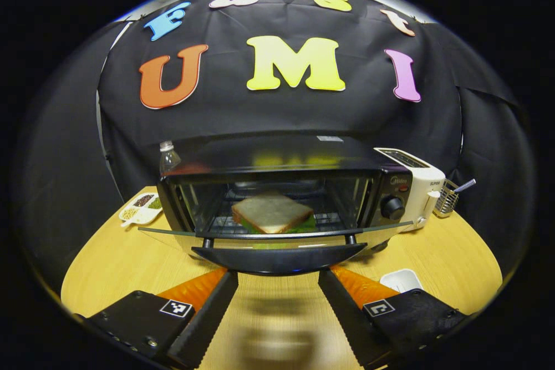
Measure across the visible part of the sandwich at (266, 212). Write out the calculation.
Actual size ~ 13.2 cm
Endpoints: (233, 212), (313, 212)
Size in the image = 313 - 233 = 80 px
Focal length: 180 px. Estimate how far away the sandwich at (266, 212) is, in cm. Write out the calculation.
Depth = focal length * actual size / size in the image = 180 * 13.2 / 80 = 29.7 cm
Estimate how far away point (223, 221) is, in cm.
32.1
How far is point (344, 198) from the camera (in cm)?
29.0
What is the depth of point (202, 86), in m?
0.460
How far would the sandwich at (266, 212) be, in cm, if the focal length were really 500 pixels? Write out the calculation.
Depth = focal length * actual size / size in the image = 500 * 13.2 / 80 = 82.5 cm
